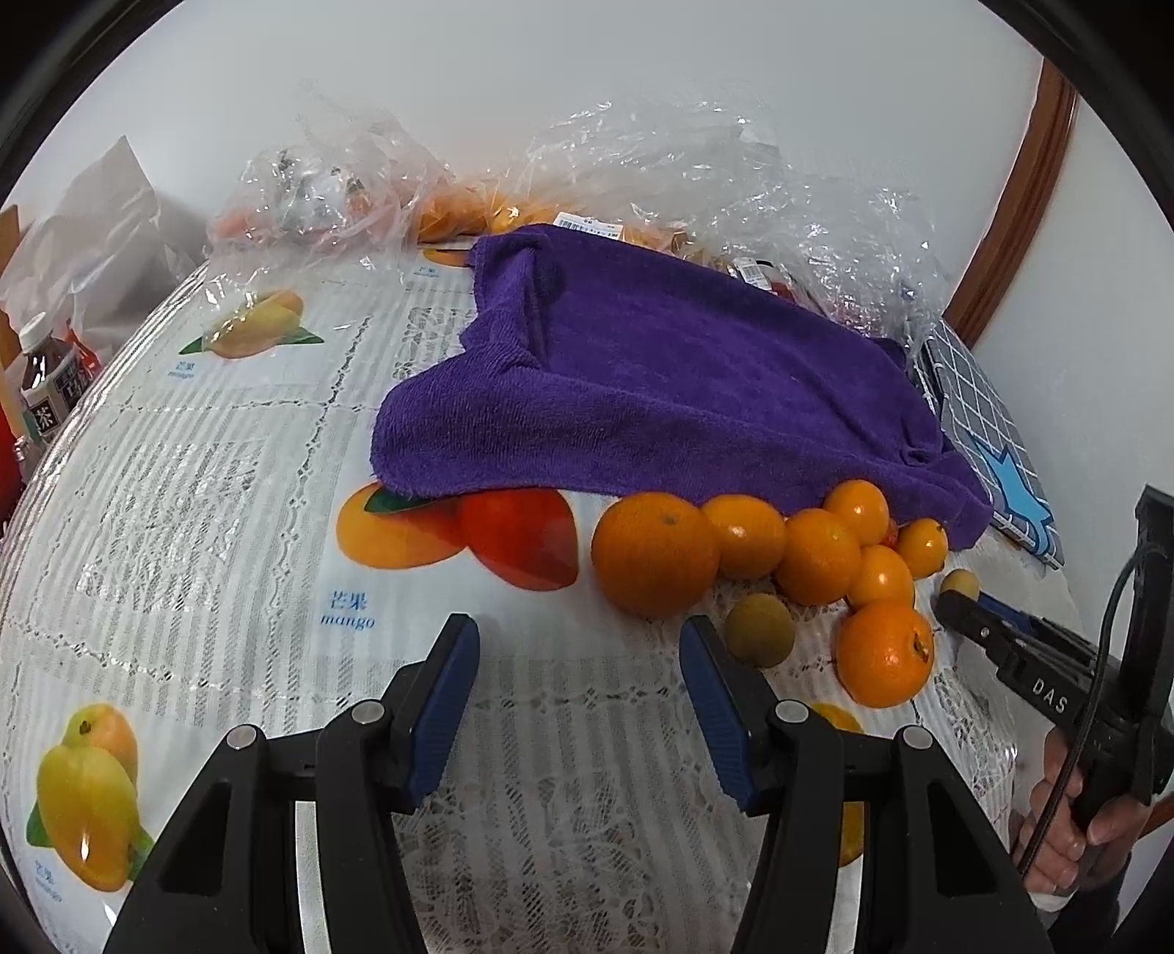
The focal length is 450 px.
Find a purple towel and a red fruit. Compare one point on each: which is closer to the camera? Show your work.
Purple towel: pixel (613, 365), depth ≈ 23.1 cm
Red fruit: pixel (519, 534), depth ≈ 15.3 cm
Depths: 15.3 < 23.1
Closer to the camera: red fruit
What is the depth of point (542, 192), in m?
0.318
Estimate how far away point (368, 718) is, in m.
0.068
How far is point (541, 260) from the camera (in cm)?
24.5
